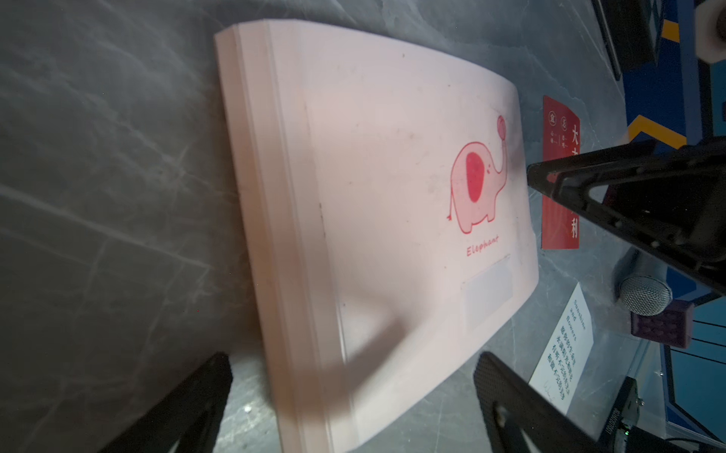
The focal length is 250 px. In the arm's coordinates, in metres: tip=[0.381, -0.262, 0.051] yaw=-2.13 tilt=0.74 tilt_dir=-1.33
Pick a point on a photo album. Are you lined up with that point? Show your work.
Photo album: pixel (393, 176)
Where the gripper would land if it went straight down: (355, 366)
Offset right in the picture ~ 0.016 m
Offset up in the picture ~ 0.068 m
Picture right, in the arm's axes = (cos(yaw), sin(yaw)) = (cos(-2.13), sin(-2.13)) = (-0.531, -0.848)
Picture up, in the arm's axes = (-sin(yaw), cos(yaw)) = (0.848, -0.531)
Move = offset right * picture right + offset up * picture up = 0.016 * (-0.531, -0.848) + 0.068 * (0.848, -0.531) = (0.049, -0.050) m
Goal = tip + move = (0.381, -0.262) + (0.049, -0.050) = (0.430, -0.312) m
Distance to move = sqrt(0.049**2 + (-0.050)**2) = 0.070 m
Lined up (within 0.02 m)? 0.070 >= 0.02, so no
